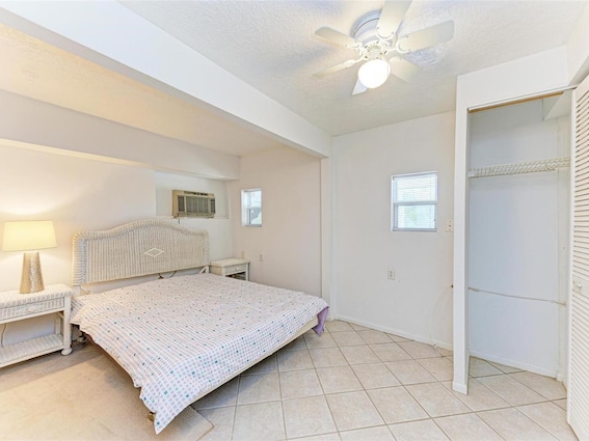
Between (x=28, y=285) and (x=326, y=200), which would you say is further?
(x=326, y=200)

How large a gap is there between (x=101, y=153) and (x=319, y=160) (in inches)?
100

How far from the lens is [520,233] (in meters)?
2.34

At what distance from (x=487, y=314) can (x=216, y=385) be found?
256 cm

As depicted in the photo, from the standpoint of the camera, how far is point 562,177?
214 centimetres

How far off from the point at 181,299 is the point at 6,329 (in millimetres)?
1558

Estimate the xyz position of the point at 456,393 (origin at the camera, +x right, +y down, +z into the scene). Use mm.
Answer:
(1276, 1361, 2012)

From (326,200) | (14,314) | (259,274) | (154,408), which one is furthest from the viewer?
(259,274)

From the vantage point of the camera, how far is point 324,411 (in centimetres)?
186

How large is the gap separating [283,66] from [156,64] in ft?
2.75

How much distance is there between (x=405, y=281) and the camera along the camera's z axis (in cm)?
298

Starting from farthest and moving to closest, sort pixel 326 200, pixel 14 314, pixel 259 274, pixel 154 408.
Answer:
pixel 259 274, pixel 326 200, pixel 14 314, pixel 154 408

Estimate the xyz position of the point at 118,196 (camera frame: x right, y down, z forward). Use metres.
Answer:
(-2.20, -0.30, 3.34)

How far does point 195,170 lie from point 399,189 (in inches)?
112

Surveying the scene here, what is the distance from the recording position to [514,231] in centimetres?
237

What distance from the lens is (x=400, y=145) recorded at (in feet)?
9.78

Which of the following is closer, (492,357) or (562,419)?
(562,419)

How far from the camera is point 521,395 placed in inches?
77.8

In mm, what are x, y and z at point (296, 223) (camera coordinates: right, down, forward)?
(39, 46, 3905)

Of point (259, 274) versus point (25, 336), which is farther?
point (259, 274)

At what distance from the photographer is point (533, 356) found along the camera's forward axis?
2.31 meters

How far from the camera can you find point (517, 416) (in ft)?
5.80

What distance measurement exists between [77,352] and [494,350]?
4129mm
